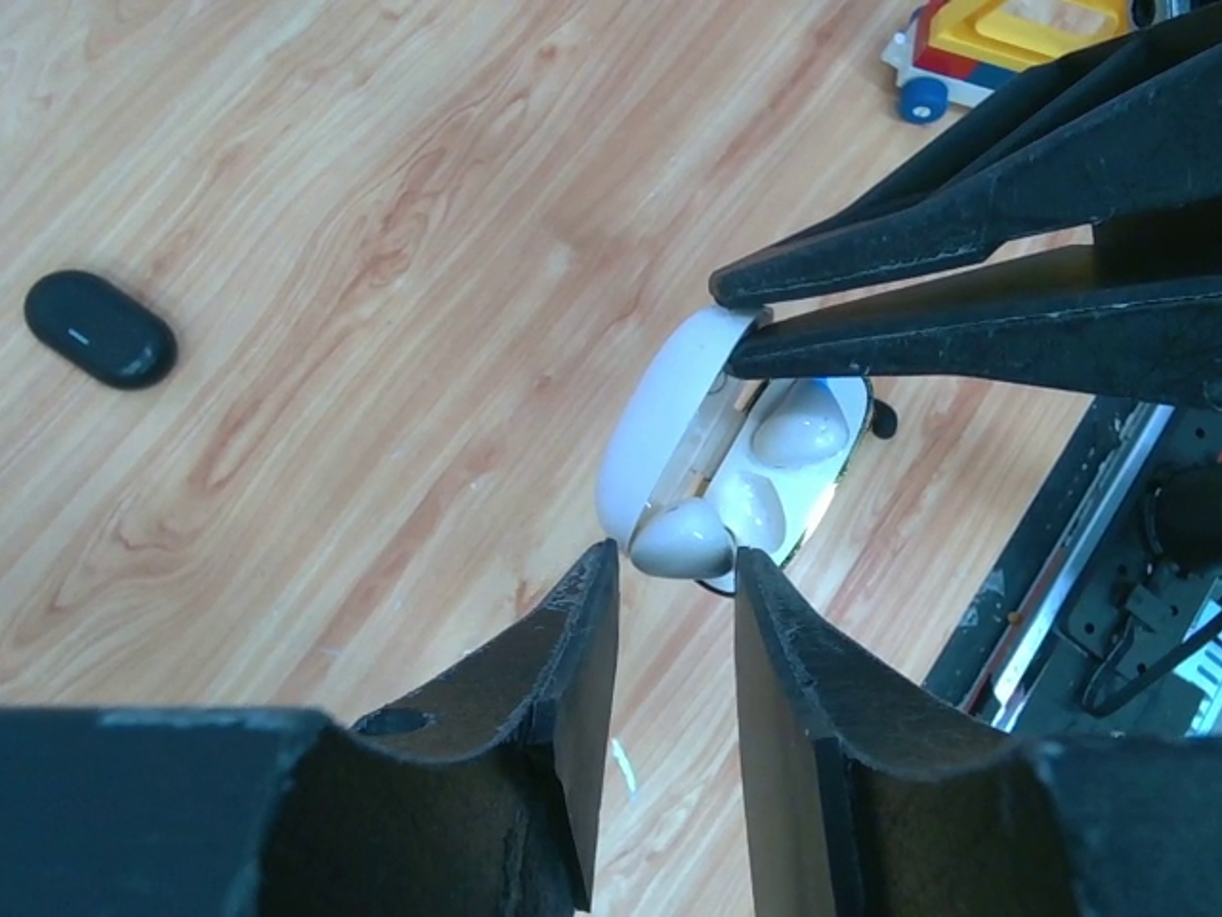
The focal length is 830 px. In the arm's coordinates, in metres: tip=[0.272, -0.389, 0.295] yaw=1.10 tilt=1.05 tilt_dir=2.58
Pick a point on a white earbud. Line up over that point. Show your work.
White earbud: pixel (800, 434)
Spot straight below the gripper: (675, 562)
Error right in the image ≈ 0.022 m
Error up in the image ≈ 0.023 m
Image right, in the arm's axes = (cos(yaw), sin(yaw)) = (cos(1.10), sin(1.10)) = (0.454, 0.891)
Image up, in the arm's axes = (-sin(yaw), cos(yaw)) = (-0.891, 0.454)
Move = error right × image right + error up × image up = 0.022 × (0.454, 0.891) + 0.023 × (-0.891, 0.454) = (-0.011, 0.030) m
Goal = tip + move = (0.272, -0.389) + (-0.011, 0.030) = (0.261, -0.359) m
Distance to move = √((-0.011)² + 0.030²) = 0.032 m
Lined up already (within 0.02 m)? 0.032 ≥ 0.02, so no
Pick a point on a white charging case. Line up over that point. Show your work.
White charging case: pixel (682, 457)
Spot straight below the gripper: (675, 562)
Error right in the image ≈ 0.000 m
Error up in the image ≈ 0.018 m
Image right, in the arm's axes = (cos(yaw), sin(yaw)) = (cos(1.10), sin(1.10)) = (0.454, 0.891)
Image up, in the arm's axes = (-sin(yaw), cos(yaw)) = (-0.891, 0.454)
Move = error right × image right + error up × image up = 0.000 × (0.454, 0.891) + 0.018 × (-0.891, 0.454) = (-0.016, 0.008) m
Goal = tip + move = (0.272, -0.389) + (-0.016, 0.008) = (0.256, -0.381) m
Distance to move = √((-0.016)² + 0.008²) = 0.018 m
Lined up already (within 0.02 m)? 0.018 < 0.02, so yes
